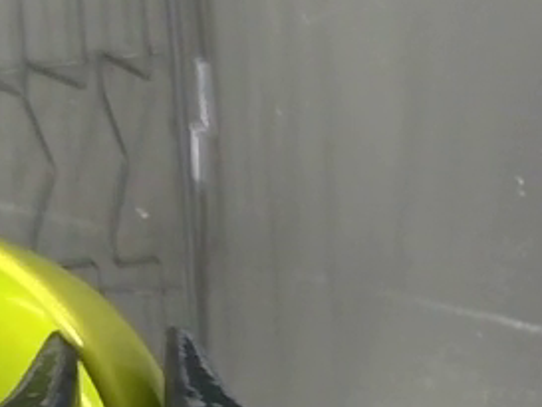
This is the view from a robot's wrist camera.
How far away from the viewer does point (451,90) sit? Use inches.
14.2

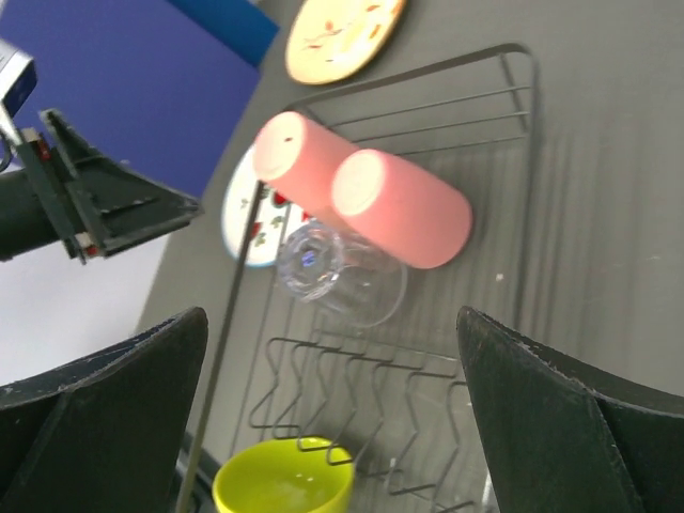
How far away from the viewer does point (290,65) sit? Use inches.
23.4

